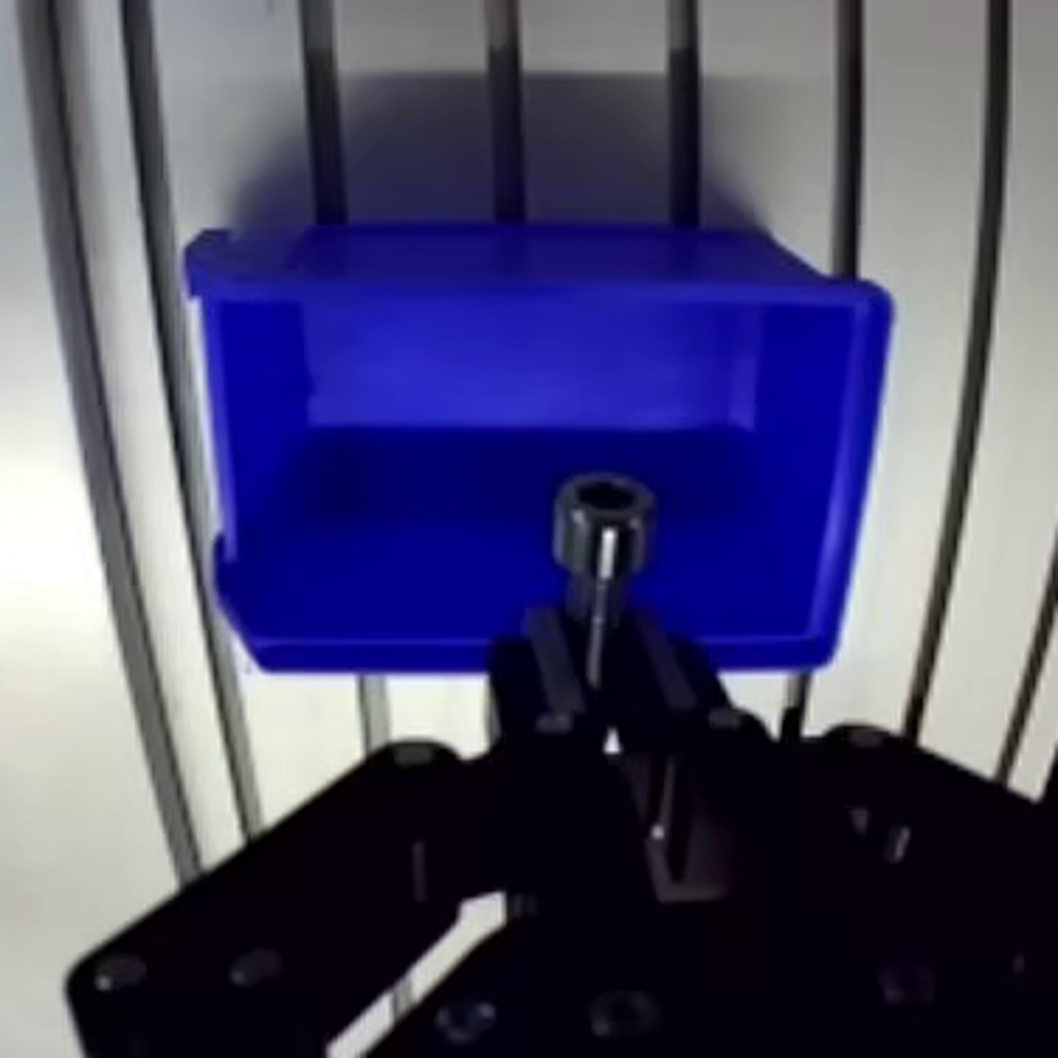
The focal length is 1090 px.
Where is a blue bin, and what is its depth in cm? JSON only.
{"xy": [837, 423], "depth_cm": 24.8}
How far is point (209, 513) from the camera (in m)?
0.339
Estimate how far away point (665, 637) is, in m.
0.164
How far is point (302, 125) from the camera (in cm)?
28.2
